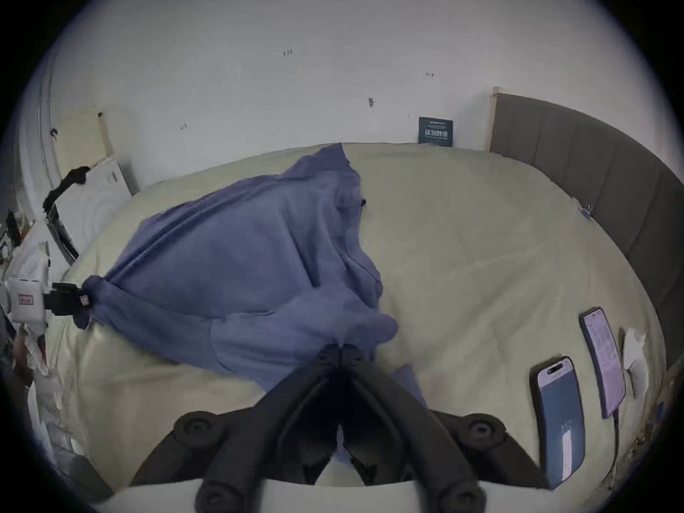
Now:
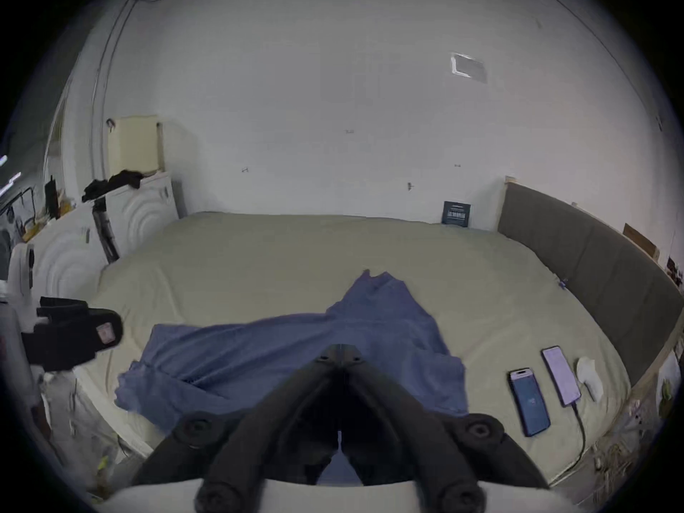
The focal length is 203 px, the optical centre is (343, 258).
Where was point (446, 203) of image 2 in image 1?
[422, 120]
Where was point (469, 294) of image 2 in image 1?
[456, 218]
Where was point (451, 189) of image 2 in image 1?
[426, 104]
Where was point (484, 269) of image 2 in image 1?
[478, 185]
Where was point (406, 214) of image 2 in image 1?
[372, 137]
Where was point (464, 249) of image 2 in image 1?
[447, 164]
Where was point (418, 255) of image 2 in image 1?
[376, 172]
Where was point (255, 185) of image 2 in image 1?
[196, 140]
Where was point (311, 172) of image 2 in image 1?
[250, 109]
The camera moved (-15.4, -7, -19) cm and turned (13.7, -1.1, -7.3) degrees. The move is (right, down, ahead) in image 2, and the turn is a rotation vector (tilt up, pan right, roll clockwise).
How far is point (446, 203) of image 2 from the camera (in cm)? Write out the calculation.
Match in image 1: (422, 120)
Lens distortion: too large to triangulate
Estimated depth ≈ 104.9 cm
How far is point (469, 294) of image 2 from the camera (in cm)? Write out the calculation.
Match in image 1: (456, 218)
Lens distortion: too large to triangulate
Estimated depth ≈ 48.1 cm
